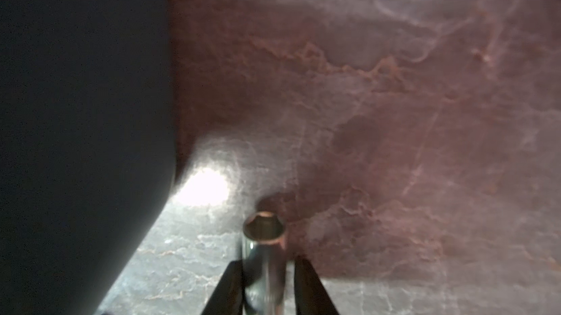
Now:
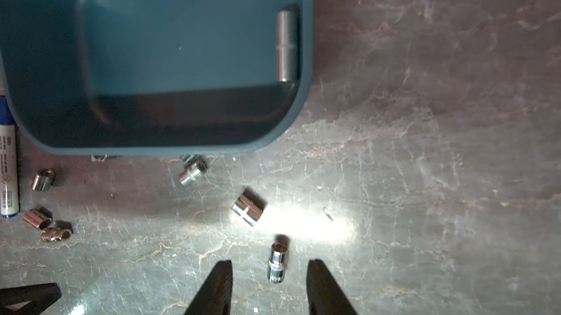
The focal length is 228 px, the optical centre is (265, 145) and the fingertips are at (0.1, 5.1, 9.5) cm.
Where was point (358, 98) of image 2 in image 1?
[310, 206]
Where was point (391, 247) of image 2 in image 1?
out of view
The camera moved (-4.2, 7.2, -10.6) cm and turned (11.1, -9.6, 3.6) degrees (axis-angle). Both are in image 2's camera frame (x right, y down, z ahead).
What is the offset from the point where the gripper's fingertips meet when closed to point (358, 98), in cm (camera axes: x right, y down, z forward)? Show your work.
In image 1: (310, 206)
Lens distortion: small
Without the rotation = (310, 206) rotated by (-11.1, 9.6, -3.6) degrees = (363, 257)
Shift in y = 257 − 98 = 159 px
Pixels from centre = 257 − 145 = 112 px
Depth = (focal length × move down − pixels from centre × move ahead) ÷ shift = (228 × 7.2 − 112 × (-10.6)) ÷ 159 = (1641.6 − (-1187.2)) ÷ 159 = 2828.8 ÷ 159 = 17.8 cm
Right of the camera ≈ 7.3 cm
Down from the camera ≈ -3.5 cm
From the fingertips = (right, down, depth) − fingertips = (7.3, -3.5, 17.8) − (0.1, 5.1, 9.5) = (7.2, -8.6, 8.3) cm
Between the fingers? no
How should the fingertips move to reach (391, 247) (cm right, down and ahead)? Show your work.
In image 1: out of view, so can't triangulate
Depth ≈ 19.4 cm
Right of the camera ≈ 10.7 cm
Down from the camera ≈ 8.1 cm
From the fingertips = (right, down, depth) − fingertips = (10.7, 8.1, 19.4) − (0.1, 5.1, 9.5) = (10.6, 3.0, 9.9) cm
Between the fingers? no
